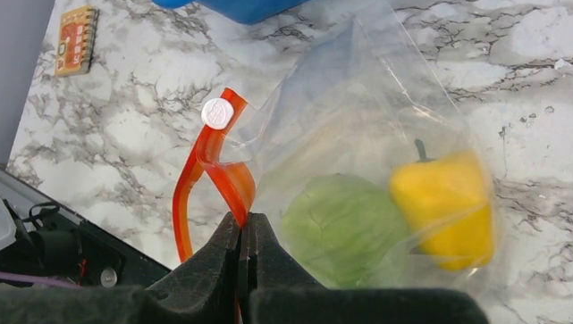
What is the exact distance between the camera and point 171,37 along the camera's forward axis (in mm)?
510

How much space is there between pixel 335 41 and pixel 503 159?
193mm

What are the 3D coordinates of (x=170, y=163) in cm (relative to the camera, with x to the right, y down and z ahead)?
(-14.7, 0.2, 48.1)

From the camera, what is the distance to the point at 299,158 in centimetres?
40.2

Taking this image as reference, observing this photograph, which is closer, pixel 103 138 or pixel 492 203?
pixel 492 203

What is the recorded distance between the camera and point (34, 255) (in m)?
0.444

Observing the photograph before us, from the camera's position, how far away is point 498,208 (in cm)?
32.2

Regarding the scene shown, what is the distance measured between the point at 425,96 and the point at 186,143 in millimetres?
277

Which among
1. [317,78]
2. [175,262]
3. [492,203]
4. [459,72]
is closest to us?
[492,203]

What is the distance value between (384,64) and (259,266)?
327 mm

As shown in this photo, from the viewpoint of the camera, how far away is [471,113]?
13.43 inches

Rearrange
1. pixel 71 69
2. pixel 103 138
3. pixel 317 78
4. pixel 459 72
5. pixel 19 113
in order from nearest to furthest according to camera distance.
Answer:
1. pixel 459 72
2. pixel 317 78
3. pixel 103 138
4. pixel 71 69
5. pixel 19 113

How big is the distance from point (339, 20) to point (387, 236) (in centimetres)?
23.7

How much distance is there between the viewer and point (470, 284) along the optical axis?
322 millimetres

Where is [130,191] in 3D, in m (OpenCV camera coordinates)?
(-0.210, 0.040, 0.507)

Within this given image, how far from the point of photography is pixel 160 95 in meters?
0.506

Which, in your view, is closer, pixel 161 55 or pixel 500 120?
pixel 500 120

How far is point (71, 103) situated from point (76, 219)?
0.602ft

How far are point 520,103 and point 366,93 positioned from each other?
0.128 m

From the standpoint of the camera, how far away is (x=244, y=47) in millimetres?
456

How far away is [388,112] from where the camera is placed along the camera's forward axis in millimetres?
368

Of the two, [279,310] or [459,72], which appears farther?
[459,72]

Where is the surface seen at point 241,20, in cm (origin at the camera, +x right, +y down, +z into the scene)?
(-5.0, -15.8, 43.2)
